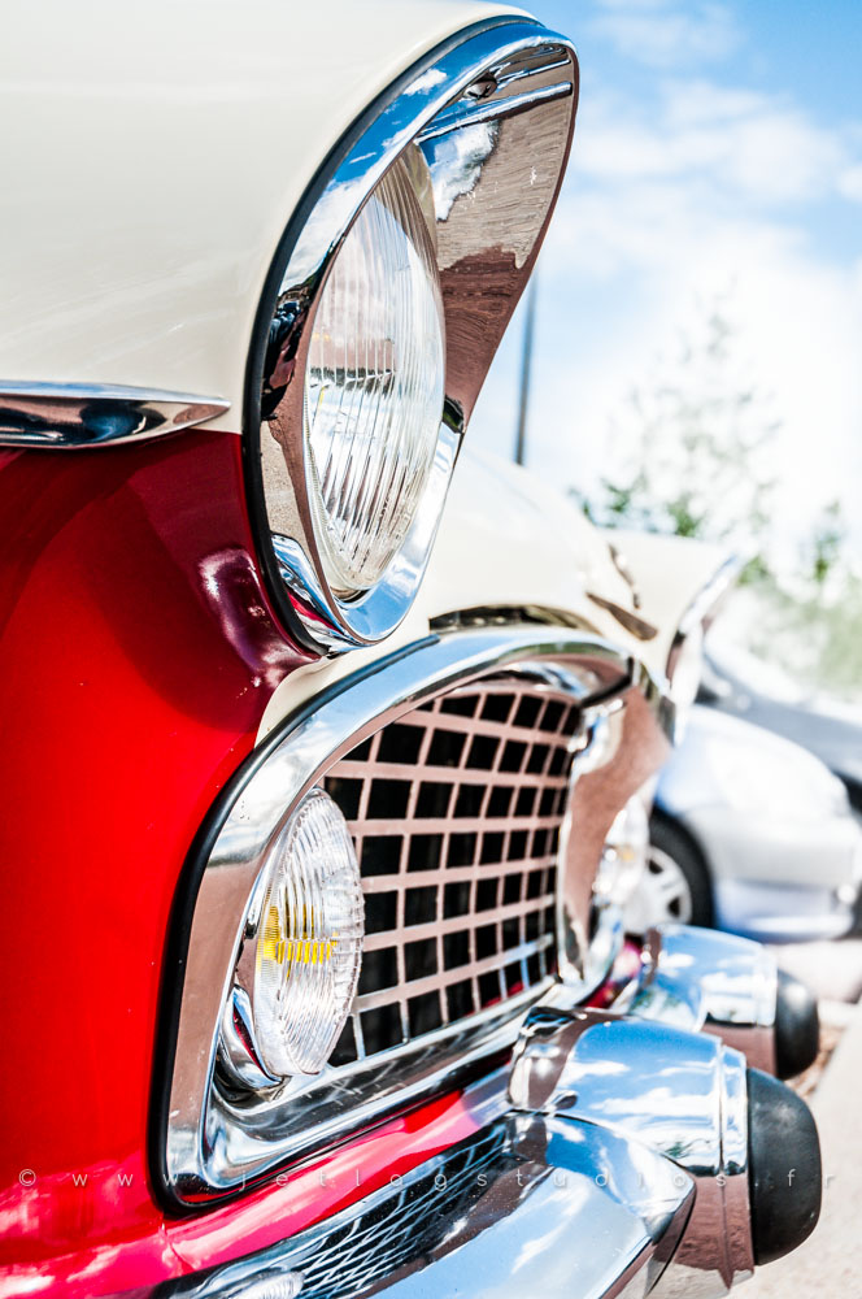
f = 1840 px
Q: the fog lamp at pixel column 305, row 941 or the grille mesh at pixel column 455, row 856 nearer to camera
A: the fog lamp
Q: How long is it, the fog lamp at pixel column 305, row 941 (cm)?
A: 11.5 cm
